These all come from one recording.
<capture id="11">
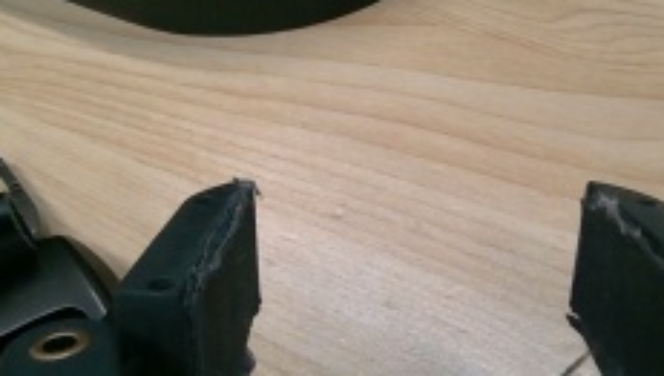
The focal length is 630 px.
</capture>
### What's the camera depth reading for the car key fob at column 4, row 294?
approximately 128 millimetres

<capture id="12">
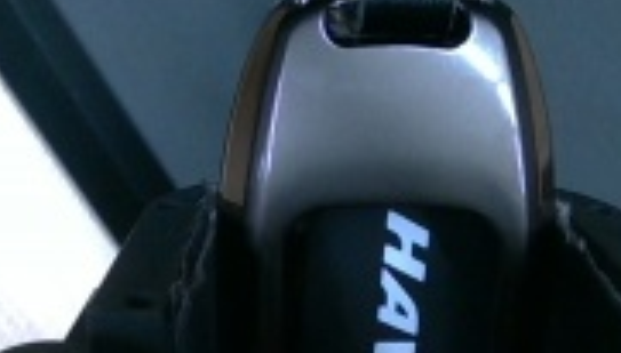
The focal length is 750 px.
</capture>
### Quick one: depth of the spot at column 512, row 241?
approximately 82 millimetres

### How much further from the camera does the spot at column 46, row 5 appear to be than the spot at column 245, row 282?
approximately 79 millimetres

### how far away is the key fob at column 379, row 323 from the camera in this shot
approximately 84 millimetres

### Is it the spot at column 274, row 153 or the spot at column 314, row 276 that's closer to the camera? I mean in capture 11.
the spot at column 314, row 276

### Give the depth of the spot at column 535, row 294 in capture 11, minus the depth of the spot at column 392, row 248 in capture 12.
54 millimetres

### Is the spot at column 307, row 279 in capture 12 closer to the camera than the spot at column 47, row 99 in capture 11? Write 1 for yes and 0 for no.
1

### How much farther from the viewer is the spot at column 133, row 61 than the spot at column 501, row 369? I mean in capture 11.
approximately 75 millimetres

